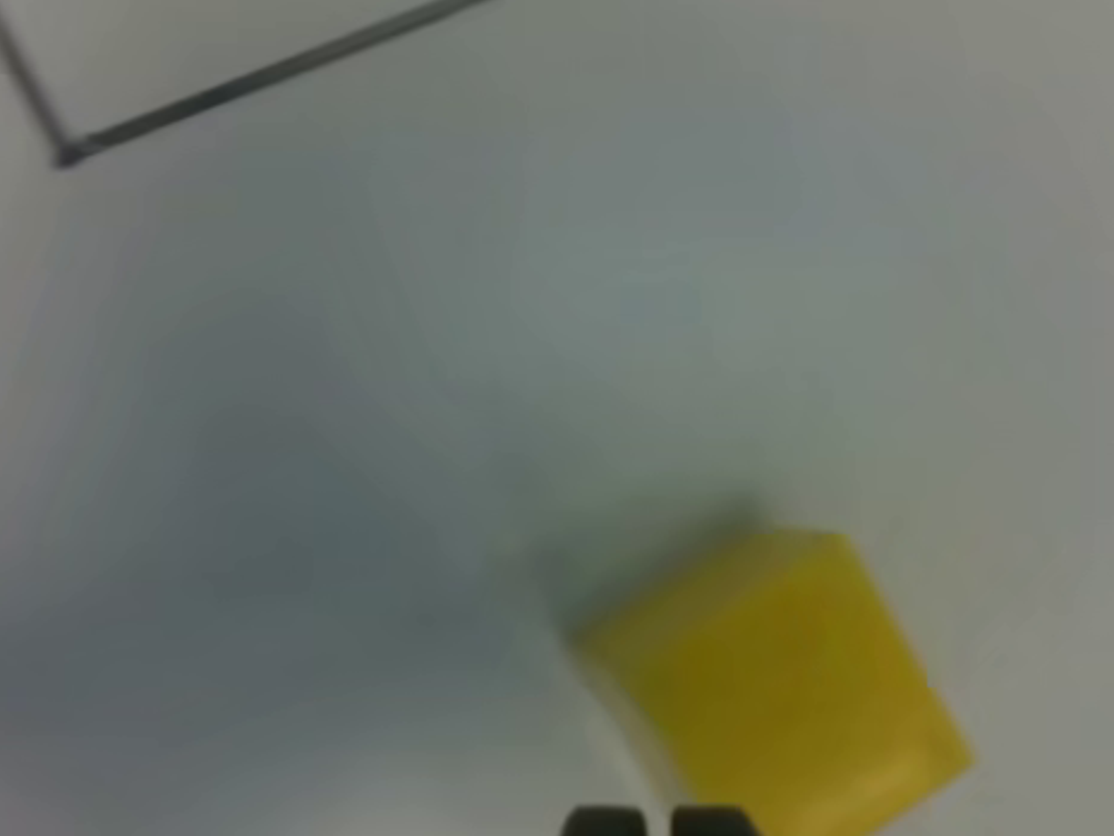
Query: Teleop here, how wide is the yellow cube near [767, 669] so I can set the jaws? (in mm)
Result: 41
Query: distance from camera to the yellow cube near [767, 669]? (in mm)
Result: 214
